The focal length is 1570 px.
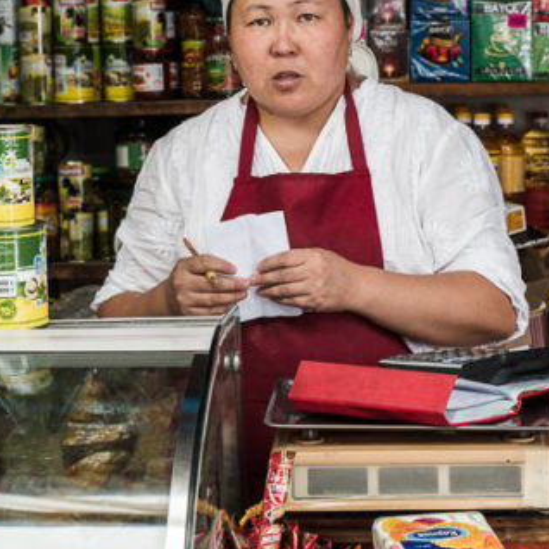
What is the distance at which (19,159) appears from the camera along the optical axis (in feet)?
6.15

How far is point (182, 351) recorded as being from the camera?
178 cm

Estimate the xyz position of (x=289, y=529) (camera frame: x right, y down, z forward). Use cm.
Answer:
(2, 29, 184)

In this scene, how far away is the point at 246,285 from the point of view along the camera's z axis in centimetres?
239

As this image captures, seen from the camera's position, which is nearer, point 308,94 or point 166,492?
point 166,492

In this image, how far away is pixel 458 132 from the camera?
2667 millimetres

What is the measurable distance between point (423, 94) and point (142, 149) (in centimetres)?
77

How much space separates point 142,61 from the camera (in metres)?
4.15

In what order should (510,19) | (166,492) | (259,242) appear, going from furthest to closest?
(510,19) → (259,242) → (166,492)

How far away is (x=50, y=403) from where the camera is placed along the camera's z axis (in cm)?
181

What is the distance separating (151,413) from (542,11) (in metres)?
2.55

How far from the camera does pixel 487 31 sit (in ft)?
13.2

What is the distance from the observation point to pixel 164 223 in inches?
108

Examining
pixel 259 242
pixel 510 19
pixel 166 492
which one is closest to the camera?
pixel 166 492

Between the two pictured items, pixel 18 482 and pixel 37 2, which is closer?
pixel 18 482

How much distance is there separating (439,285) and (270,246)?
0.95 ft

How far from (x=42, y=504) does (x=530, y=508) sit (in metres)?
0.56

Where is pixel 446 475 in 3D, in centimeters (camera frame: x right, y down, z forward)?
(20, 24, 187)

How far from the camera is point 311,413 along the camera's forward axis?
1937mm

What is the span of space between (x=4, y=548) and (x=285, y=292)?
775 mm

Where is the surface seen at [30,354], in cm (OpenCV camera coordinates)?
(-28, 9, 183)

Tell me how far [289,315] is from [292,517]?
2.33 ft

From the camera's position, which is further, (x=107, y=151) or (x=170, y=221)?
(x=107, y=151)
